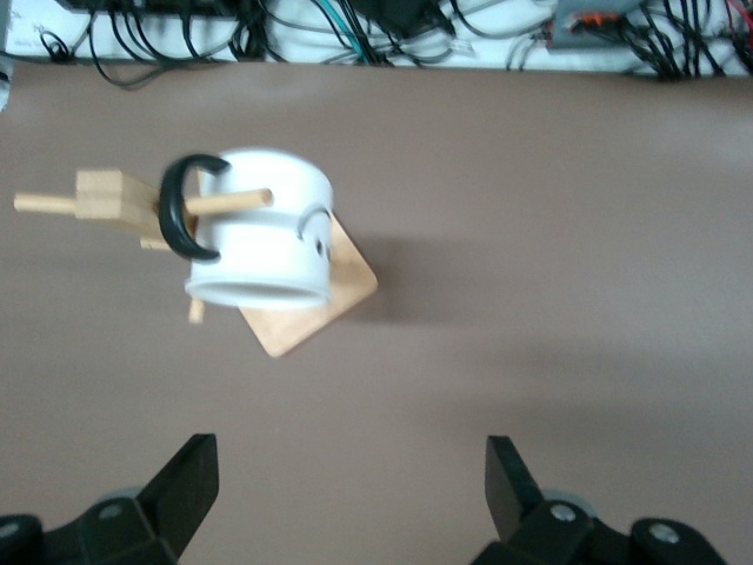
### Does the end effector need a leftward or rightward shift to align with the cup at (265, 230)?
I'm going with left.

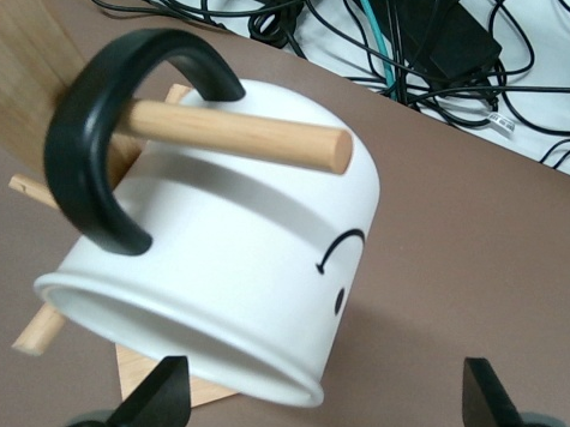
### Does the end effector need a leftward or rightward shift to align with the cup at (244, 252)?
I'm going with left.

